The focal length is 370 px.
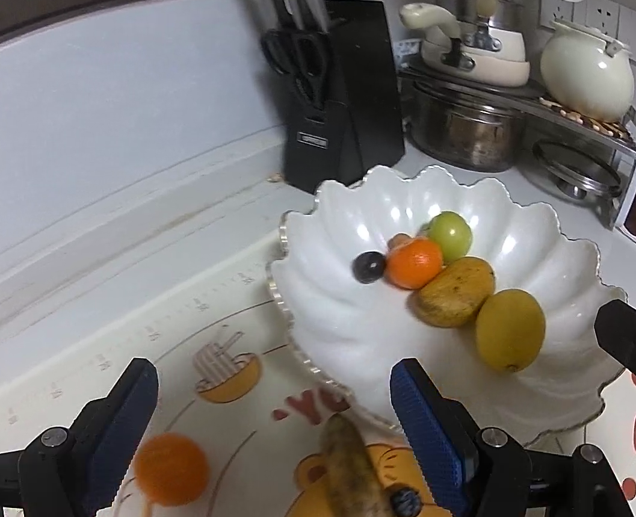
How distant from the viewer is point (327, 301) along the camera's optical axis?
288 millimetres

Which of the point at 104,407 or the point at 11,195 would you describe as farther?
the point at 11,195

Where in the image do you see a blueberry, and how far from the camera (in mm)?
(406, 501), 174 mm

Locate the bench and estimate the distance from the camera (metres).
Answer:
(158,242), 0.373 metres

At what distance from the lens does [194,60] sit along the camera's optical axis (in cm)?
33.7

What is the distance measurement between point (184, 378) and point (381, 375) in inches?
5.62

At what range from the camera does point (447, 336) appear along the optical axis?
273 millimetres

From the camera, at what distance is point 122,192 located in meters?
0.345

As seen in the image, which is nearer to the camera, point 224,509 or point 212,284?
point 224,509

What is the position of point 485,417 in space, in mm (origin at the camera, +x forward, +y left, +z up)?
(218, -117, -106)

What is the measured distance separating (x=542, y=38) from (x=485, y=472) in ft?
2.301

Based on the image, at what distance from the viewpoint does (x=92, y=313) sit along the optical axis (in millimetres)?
293

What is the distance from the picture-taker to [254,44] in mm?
381

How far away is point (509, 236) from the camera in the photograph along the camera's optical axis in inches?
13.24

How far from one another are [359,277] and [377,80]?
0.233 meters

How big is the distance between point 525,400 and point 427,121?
43.0 centimetres

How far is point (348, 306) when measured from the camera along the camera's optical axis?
11.65 inches

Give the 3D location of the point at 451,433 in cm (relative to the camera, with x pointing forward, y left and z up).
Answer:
(7.7, -3.3, -4.1)

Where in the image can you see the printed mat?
(80, 399)

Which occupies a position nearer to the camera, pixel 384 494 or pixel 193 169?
pixel 384 494
